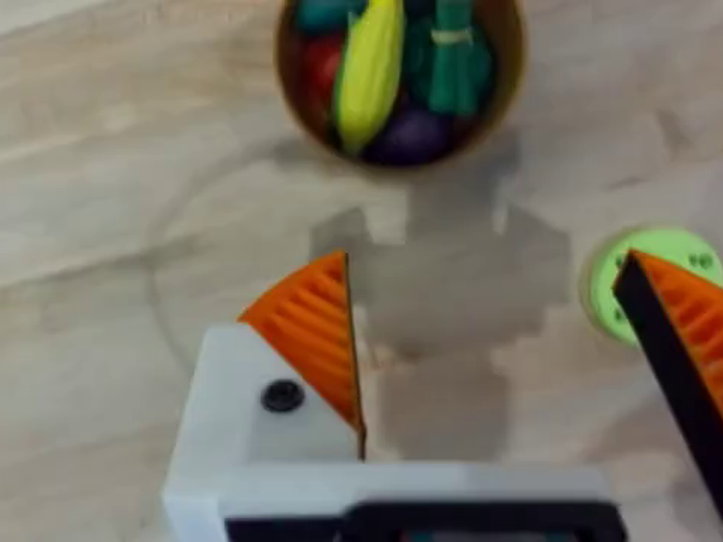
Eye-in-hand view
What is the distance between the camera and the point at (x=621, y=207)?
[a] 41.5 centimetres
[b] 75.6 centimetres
a

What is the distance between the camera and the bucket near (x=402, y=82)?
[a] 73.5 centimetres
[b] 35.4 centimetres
b

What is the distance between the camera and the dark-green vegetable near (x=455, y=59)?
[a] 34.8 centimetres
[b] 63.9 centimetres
a

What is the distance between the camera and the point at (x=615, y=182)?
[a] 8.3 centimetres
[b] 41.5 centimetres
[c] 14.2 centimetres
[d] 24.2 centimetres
b

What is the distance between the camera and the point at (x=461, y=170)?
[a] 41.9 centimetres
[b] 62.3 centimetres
a

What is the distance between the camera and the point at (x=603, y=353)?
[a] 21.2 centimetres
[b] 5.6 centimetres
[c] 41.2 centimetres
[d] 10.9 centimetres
c

